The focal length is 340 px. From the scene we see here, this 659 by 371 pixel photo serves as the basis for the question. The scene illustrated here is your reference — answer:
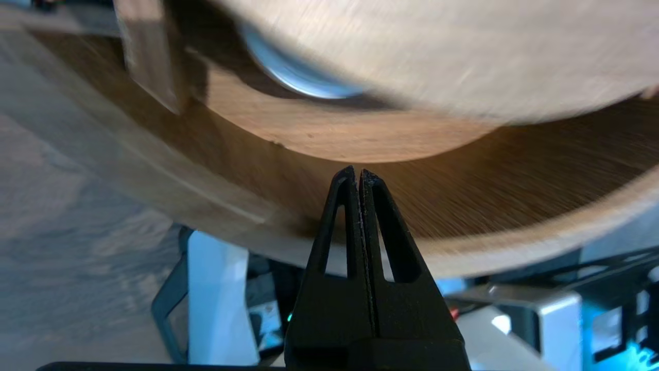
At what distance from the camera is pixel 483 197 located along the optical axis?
163mm

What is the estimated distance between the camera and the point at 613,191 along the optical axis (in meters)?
0.148

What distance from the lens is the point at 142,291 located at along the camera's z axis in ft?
2.274

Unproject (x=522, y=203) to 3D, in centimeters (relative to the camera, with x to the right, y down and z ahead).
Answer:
(9.0, 0.6, 15.5)

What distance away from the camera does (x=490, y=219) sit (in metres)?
0.149

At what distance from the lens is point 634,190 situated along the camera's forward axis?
148 millimetres

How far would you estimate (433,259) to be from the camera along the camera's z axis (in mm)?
137

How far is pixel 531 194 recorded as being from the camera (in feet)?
0.522

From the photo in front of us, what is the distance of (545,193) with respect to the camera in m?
0.157

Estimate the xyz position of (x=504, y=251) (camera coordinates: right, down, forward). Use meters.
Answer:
(0.073, 0.025, 0.138)

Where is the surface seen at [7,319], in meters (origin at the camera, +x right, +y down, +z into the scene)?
(-0.621, 0.248, 0.637)

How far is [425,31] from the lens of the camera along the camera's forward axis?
0.106 m
